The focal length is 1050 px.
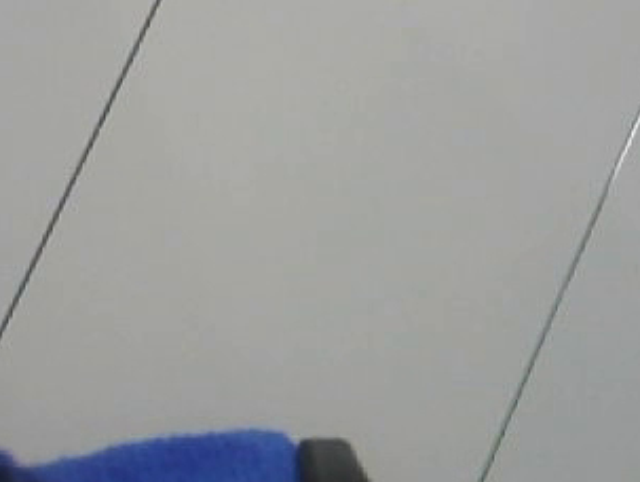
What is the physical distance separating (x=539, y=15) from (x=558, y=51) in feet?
0.090

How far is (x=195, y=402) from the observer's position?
690 millimetres

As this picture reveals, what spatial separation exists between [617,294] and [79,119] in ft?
1.236

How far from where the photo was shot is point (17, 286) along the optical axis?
0.716m

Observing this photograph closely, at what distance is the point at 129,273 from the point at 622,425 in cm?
33.1

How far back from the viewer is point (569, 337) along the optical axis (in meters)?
0.670

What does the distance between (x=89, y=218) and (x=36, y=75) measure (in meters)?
0.111

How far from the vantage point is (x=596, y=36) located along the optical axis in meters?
0.696

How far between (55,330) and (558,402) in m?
0.332

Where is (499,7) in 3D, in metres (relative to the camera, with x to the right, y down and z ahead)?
(0.118, -0.154, 0.705)

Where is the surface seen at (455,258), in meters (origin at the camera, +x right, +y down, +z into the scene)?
(0.087, 0.012, 0.686)

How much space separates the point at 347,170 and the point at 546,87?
13.9cm

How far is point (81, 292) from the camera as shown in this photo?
2.328ft

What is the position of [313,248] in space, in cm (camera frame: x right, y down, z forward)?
(-0.4, 0.5, 69.6)

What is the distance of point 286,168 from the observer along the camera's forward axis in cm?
70.5

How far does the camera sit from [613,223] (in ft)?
2.221

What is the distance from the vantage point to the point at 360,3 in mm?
715

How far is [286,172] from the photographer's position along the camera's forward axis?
0.705 metres
